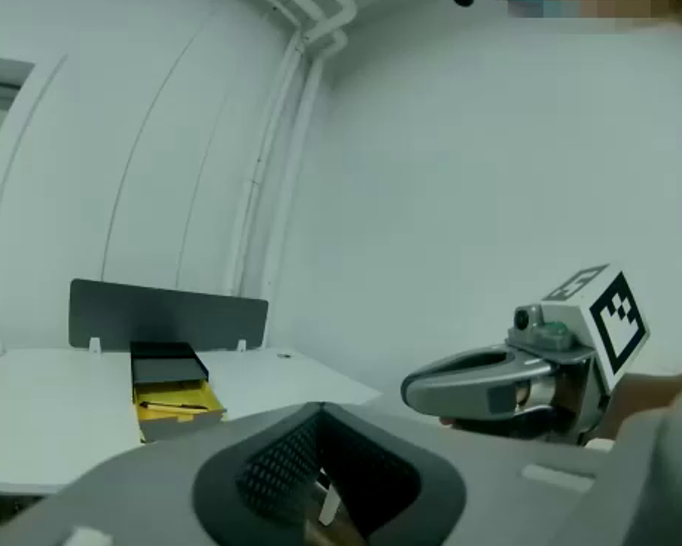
Question: The box at (173,402) or the spot at (451,305): which one is nearer the camera?
Answer: The box at (173,402)

Question: distance from camera to the spot at (456,405)?
Answer: 126 millimeters

Question: What distance is the spot at (386,339) from the camera at?
Answer: 920 millimeters

Question: Less than 390 millimeters from the camera: is that where the spot at (472,331) is?
Answer: No

Question: the depth at the spot at (300,421)?
Answer: 79 millimeters

Question: Q: distance between the box at (173,402) and the spot at (456,405)?
Answer: 621 millimeters

Question: What's the camera's distance to the spot at (283,332)?
Answer: 1189 millimeters

Question: Find the distance between the spot at (334,328) and the spot at (283,332).
Answer: 314 millimeters

